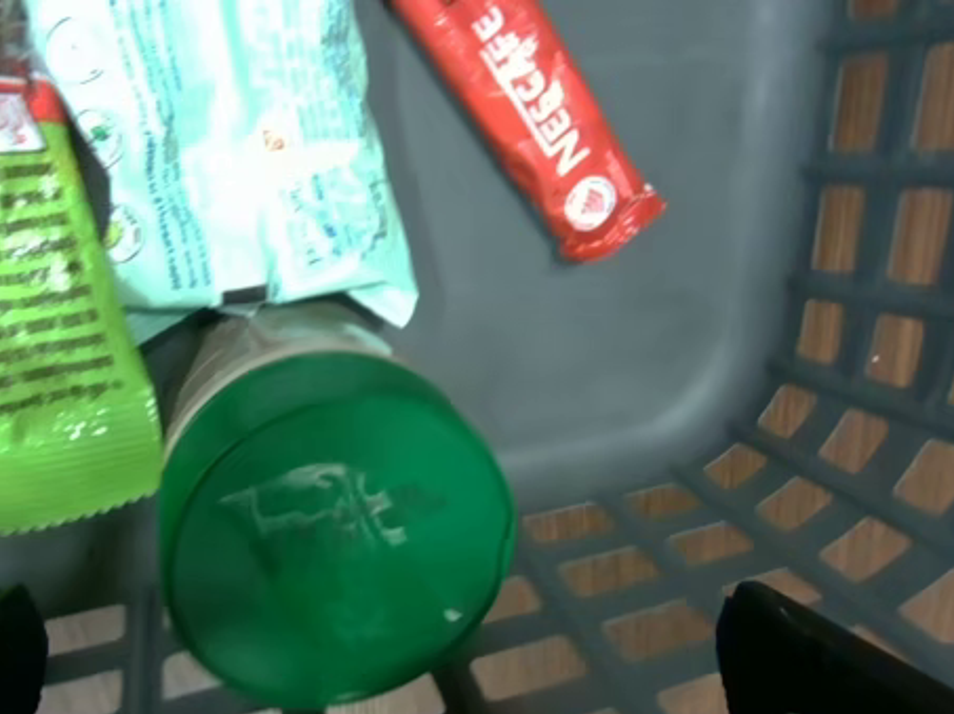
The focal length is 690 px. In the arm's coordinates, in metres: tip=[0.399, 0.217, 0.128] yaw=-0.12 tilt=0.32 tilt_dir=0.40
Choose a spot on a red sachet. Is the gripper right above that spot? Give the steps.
Red sachet: pixel (493, 45)
Where the gripper would land: (336, 527)
Gap right in the picture ≈ 0.058 m
Gap up in the picture ≈ 0.092 m
Picture right, in the arm's axes = (cos(yaw), sin(yaw)) = (cos(-0.12), sin(-0.12)) = (0.993, -0.120)
Picture up, in the arm's axes = (-sin(yaw), cos(yaw)) = (0.120, 0.993)
Move = gap right × picture right + gap up × picture up = 0.058 × (0.993, -0.120) + 0.092 × (0.120, 0.993) = (0.069, 0.084) m
Target = tip + move = (0.399, 0.217) + (0.069, 0.084) = (0.468, 0.301) m
Distance to move = √(0.069² + 0.084²) = 0.109 m
Lined up (within 0.02 m)? 0.109 ≥ 0.02, so no
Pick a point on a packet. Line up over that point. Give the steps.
Packet: pixel (211, 87)
Where the gripper would land: (336, 527)
Gap right in the picture ≈ -0.014 m
Gap up in the picture ≈ 0.076 m
Picture right, in the arm's axes = (cos(yaw), sin(yaw)) = (cos(-0.12), sin(-0.12)) = (0.993, -0.120)
Picture up, in the arm's axes = (-sin(yaw), cos(yaw)) = (0.120, 0.993)
Move = gap right × picture right + gap up × picture up = -0.014 × (0.993, -0.120) + 0.076 × (0.120, 0.993) = (-0.005, 0.077) m
Target = tip + move = (0.399, 0.217) + (-0.005, 0.077) = (0.394, 0.294) m
Distance to move = √((-0.005)² + 0.077²) = 0.077 m
Lined up to begin with (within 0.02 m)? 0.077 ≥ 0.02, so no
